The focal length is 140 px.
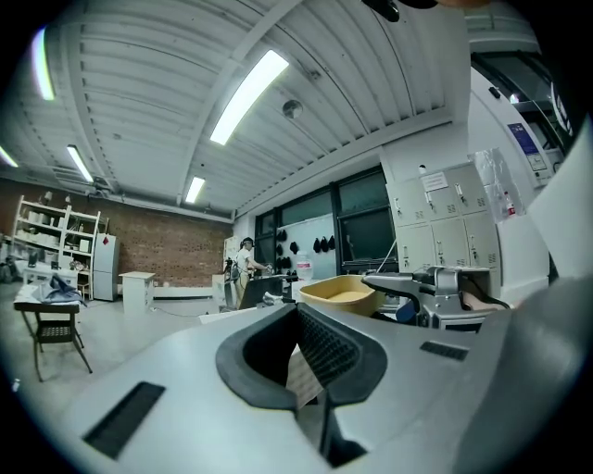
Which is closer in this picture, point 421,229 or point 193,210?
point 421,229

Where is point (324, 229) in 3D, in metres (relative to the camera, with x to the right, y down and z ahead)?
(0.653, -0.178, 3.336)

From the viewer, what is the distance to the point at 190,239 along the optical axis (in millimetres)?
4894

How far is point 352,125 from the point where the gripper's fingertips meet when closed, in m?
3.004

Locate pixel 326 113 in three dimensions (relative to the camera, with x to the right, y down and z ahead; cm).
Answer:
(47.7, -203.9, 185.1)

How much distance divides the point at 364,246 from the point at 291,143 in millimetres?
2601

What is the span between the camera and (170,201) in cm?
417.9

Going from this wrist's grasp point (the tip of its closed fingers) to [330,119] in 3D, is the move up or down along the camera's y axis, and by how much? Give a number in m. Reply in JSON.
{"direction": "up", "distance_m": 2.065}

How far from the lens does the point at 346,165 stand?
261.0 centimetres

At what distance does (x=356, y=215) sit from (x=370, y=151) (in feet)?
4.306

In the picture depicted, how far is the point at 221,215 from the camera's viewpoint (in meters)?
5.847

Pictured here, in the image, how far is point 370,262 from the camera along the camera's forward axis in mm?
2537

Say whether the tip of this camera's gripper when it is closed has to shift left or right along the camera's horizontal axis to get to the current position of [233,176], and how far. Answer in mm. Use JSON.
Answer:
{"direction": "left", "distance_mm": 1740}

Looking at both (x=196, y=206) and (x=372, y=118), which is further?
(x=196, y=206)

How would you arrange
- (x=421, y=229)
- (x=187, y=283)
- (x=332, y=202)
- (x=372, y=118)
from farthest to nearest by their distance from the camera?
1. (x=187, y=283)
2. (x=332, y=202)
3. (x=372, y=118)
4. (x=421, y=229)

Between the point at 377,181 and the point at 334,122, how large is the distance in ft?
4.895

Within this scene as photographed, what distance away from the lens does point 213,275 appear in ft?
17.639

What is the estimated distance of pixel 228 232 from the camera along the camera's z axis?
6.217 meters

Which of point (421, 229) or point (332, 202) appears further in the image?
point (332, 202)

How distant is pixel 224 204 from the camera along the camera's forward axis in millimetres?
5111

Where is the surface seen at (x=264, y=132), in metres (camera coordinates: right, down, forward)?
(-0.610, -1.913, 2.200)

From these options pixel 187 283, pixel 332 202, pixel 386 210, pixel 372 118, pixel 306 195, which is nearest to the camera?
pixel 372 118

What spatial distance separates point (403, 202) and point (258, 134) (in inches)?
102.75

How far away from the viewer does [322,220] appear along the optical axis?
341.2cm

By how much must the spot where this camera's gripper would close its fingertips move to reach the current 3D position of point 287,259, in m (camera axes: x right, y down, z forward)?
(-0.298, 0.622, 3.908)

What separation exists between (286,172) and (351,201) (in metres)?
1.799

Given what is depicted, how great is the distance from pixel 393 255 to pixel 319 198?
7.541 feet
